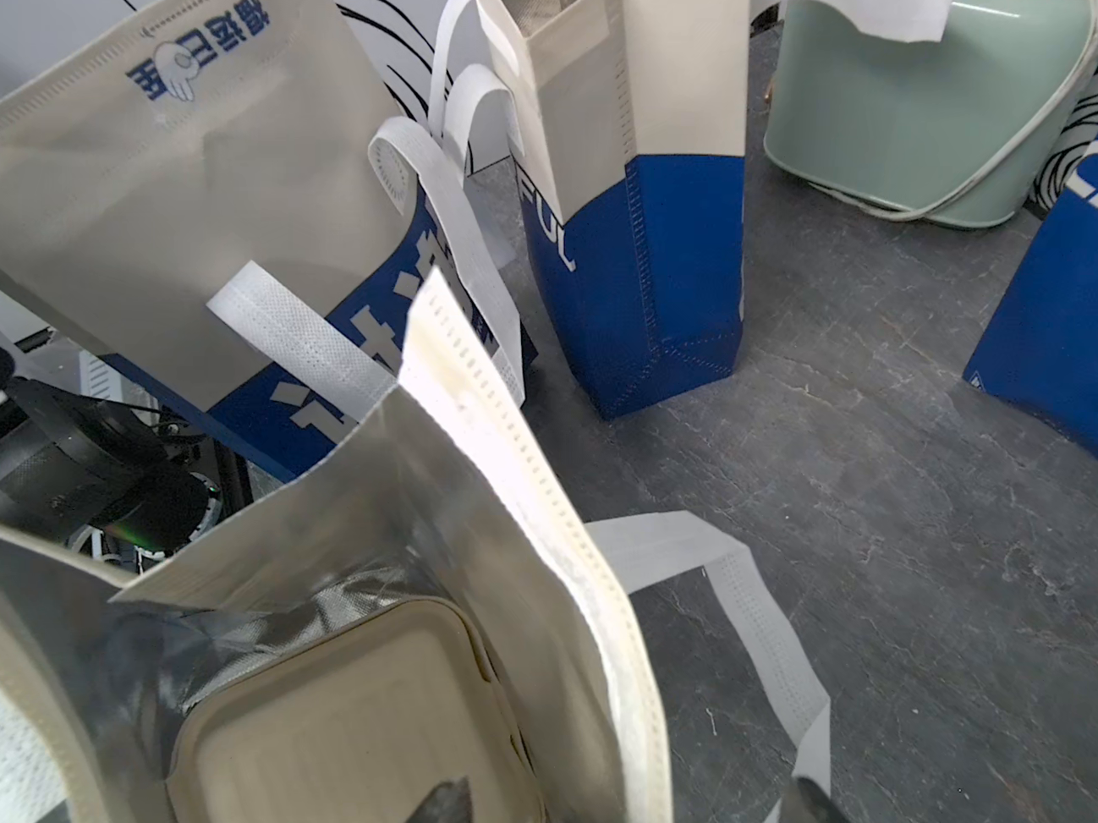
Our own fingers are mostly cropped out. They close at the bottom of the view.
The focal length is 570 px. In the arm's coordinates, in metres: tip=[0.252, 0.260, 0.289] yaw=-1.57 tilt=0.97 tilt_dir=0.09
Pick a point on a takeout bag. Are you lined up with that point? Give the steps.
Takeout bag: at (175, 161)
Going straight down, the gripper lands at: (685, 812)
Offset right in the image ~ -0.163 m
Offset up in the image ~ 0.187 m
Image right, in the arm's axes = (cos(yaw), sin(yaw)) = (cos(-1.57), sin(-1.57)) = (0.001, -1.000)
Image up, in the arm's axes = (-sin(yaw), cos(yaw)) = (1.000, 0.001)
Move = offset right * image right + offset up * image up = -0.163 * (0.001, -1.000) + 0.187 * (1.000, 0.001) = (0.187, 0.163) m
Goal = tip + move = (0.252, 0.260) + (0.187, 0.163) = (0.439, 0.423) m
Distance to move = sqrt(0.187**2 + 0.163**2) = 0.248 m
Lined up (within 0.02 m)? 0.248 >= 0.02, so no
